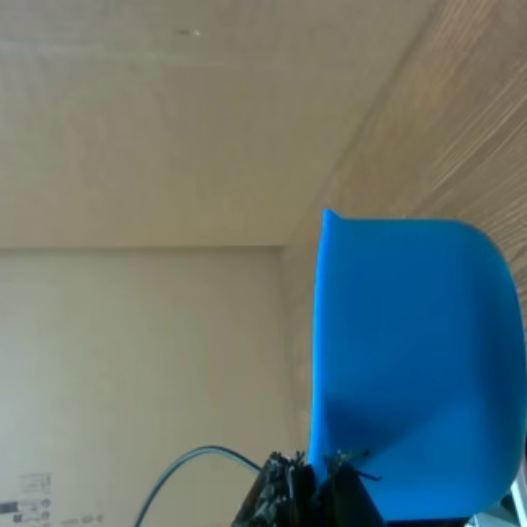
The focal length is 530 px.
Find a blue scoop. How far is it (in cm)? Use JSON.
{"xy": [419, 354], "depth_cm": 10.2}
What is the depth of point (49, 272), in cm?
106.5
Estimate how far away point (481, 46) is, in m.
0.43
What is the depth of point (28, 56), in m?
0.51
